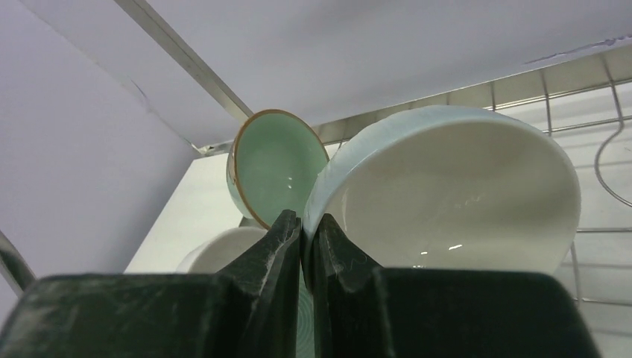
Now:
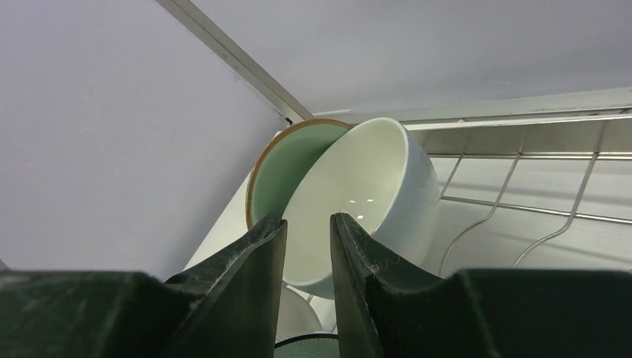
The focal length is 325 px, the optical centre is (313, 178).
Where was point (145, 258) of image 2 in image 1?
hidden
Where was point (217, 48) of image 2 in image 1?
[184, 60]
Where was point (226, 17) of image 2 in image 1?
[148, 51]
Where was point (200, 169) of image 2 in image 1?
[113, 201]
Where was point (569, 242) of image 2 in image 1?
hidden
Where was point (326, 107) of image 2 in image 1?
hidden
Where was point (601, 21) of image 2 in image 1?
[434, 54]
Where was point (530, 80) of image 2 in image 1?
[401, 94]
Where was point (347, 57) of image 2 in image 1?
[266, 85]
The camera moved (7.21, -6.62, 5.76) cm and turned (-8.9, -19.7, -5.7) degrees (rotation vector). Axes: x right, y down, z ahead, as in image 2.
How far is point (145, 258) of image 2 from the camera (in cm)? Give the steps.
Match in image 1: hidden, so can't triangulate
Depth by eye ≈ 58.6 cm
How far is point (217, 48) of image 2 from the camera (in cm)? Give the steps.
Match in image 1: (184, 60)
Lens distortion: small
Corrected for the turn = (184, 60) rotated by (8.9, 19.7, 5.7) degrees = (312, 2)
Disparity in x = 312 − 217 = 95 px
Pixels from centre = 312 − 313 = -1 px
Depth = (focal length × move right − pixels from centre × move ahead) ÷ disparity = (325 × 7.21 − (-1) × 5.76) ÷ 95 = (2343.25 − (-5.76)) ÷ 95 = 2349.01 ÷ 95 = 24.7 cm
